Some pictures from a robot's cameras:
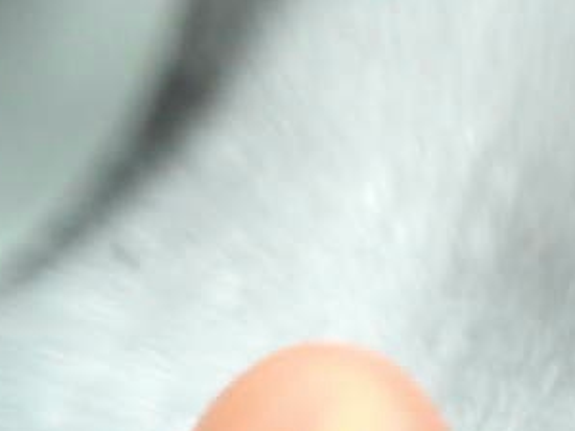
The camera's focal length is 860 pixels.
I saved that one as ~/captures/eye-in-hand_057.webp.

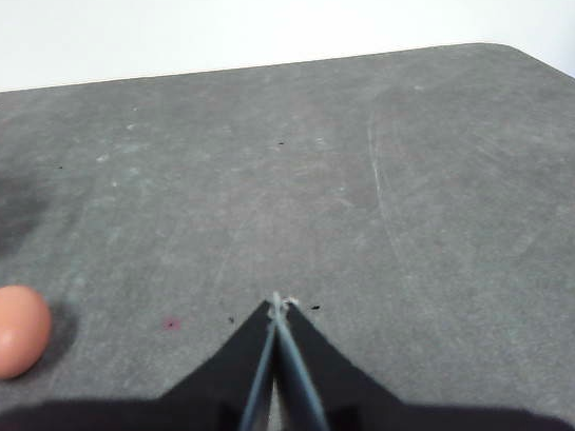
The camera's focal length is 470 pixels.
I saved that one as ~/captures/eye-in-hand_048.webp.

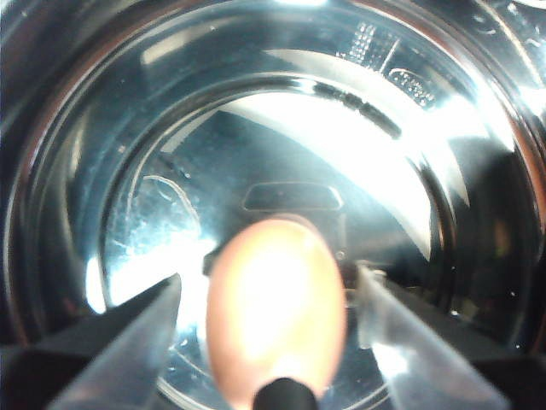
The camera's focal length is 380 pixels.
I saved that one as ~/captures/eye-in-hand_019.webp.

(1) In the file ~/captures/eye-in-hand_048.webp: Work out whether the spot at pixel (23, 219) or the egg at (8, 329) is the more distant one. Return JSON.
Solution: {"estimate": "spot at pixel (23, 219)"}
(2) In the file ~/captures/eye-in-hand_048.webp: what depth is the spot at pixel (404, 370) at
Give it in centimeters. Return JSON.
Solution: {"estimate_cm": 25.0}
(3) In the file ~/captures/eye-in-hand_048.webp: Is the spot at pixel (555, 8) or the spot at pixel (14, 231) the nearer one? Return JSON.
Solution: {"estimate": "spot at pixel (14, 231)"}
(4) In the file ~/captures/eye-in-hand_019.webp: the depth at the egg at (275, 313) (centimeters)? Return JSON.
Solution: {"estimate_cm": 9.8}
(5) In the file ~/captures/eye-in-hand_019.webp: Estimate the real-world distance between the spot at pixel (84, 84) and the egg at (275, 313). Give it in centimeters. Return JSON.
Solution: {"estimate_cm": 9.1}
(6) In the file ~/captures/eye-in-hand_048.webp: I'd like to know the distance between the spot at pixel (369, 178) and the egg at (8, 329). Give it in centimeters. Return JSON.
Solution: {"estimate_cm": 29.3}
